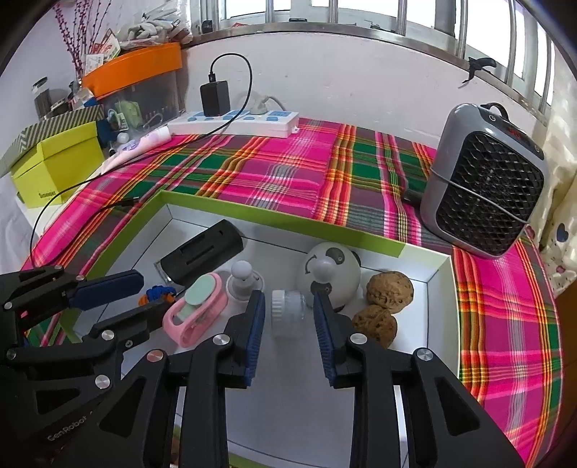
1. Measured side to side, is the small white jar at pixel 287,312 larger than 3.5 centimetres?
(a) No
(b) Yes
a
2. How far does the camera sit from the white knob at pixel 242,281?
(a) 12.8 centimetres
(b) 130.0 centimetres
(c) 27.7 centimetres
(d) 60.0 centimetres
a
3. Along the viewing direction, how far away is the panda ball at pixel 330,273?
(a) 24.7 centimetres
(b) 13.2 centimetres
b
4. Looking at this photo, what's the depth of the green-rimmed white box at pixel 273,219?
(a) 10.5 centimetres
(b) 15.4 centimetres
b
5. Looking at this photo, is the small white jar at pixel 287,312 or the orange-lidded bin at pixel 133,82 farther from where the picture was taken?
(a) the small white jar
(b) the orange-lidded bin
b
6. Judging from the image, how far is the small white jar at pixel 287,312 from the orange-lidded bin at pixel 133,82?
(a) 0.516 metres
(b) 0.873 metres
a
